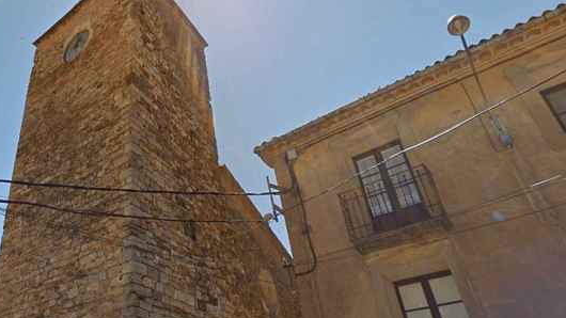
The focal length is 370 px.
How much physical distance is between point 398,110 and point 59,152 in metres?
6.59

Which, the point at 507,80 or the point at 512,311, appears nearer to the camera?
the point at 512,311

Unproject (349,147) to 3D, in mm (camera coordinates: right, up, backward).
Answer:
(1267, 216, -7267)

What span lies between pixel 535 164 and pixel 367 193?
248cm

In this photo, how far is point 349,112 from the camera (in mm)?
7425

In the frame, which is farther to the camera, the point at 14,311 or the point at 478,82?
the point at 478,82

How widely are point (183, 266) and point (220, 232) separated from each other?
1692 mm

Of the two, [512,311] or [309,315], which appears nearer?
[512,311]

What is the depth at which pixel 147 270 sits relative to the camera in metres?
5.06

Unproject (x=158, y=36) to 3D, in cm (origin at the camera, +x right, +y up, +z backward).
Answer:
(-304, 298, -893)

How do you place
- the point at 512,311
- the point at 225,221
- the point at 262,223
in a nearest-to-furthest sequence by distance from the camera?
the point at 512,311, the point at 225,221, the point at 262,223

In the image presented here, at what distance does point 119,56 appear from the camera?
24.7 feet

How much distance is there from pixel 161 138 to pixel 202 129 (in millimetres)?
2064

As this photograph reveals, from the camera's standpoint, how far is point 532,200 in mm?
5627

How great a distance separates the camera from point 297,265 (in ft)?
22.2

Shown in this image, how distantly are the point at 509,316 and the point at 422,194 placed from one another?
1.99m

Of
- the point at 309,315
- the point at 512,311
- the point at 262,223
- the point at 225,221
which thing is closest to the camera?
the point at 512,311

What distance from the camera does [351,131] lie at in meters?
7.39

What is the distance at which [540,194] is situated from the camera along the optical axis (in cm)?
562

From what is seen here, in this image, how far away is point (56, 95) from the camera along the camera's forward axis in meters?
8.24

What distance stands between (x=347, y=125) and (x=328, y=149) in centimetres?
61

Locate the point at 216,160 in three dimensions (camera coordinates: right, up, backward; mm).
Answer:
(-1620, -38, -8946)

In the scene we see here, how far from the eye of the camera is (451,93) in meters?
6.84
